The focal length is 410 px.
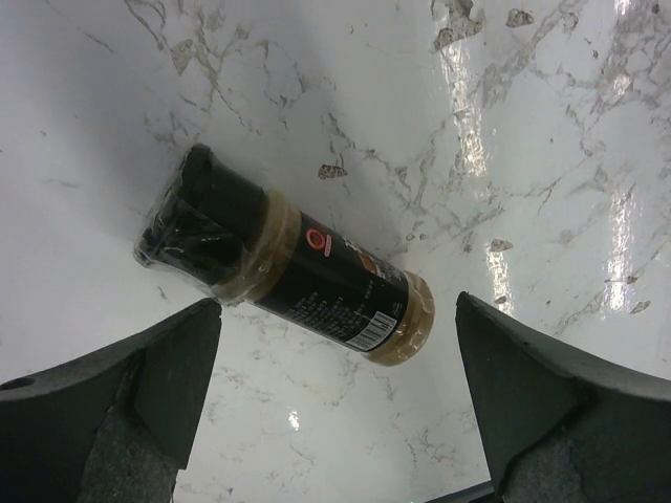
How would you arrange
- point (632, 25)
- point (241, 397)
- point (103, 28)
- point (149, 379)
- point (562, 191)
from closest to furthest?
point (149, 379), point (103, 28), point (632, 25), point (562, 191), point (241, 397)

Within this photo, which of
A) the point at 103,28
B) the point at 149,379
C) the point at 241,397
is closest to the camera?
the point at 149,379

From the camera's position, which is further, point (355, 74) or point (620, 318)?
point (620, 318)

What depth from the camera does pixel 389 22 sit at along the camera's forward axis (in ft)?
0.420

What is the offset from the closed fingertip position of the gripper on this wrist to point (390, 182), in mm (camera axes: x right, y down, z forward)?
(21, -46, 10)

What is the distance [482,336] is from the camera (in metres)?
0.121

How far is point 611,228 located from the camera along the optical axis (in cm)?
18.8

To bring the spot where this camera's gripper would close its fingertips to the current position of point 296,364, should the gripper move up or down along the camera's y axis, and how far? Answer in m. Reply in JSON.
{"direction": "down", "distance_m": 0.037}

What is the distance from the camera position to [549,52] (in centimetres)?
14.0

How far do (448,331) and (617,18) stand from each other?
0.475 ft

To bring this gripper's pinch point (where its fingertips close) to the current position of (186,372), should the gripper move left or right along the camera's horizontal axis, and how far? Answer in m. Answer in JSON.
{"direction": "left", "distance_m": 0.042}

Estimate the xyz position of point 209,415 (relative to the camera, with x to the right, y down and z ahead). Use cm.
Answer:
(-7.1, 8.7, 21.9)

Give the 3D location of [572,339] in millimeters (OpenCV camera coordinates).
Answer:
(129, 48, 228)

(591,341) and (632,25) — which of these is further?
(591,341)

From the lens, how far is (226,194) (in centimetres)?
12.0

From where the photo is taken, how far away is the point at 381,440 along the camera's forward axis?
256 millimetres

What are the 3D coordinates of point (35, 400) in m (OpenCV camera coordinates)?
(-0.045, 0.022, 0.060)

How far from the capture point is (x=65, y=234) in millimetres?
151

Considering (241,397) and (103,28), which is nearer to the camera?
(103,28)

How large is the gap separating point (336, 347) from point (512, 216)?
0.103 m

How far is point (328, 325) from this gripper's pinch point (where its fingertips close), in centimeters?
0.9

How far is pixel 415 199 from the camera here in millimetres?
165

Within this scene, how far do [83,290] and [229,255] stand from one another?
8.6 cm

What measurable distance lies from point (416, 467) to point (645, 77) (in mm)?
258

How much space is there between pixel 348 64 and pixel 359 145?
1.08 inches

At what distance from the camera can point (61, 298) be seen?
0.545 ft

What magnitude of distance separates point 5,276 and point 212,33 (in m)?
0.123
